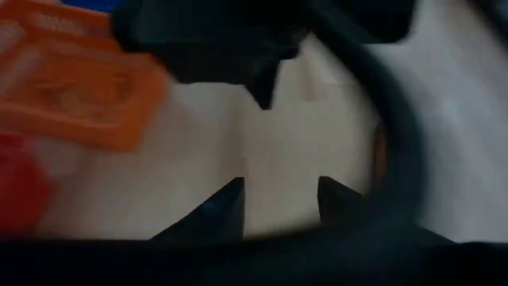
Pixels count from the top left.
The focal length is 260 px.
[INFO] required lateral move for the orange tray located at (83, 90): Left.
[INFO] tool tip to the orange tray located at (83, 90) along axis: 155mm.
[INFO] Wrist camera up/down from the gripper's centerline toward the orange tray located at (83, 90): Up.
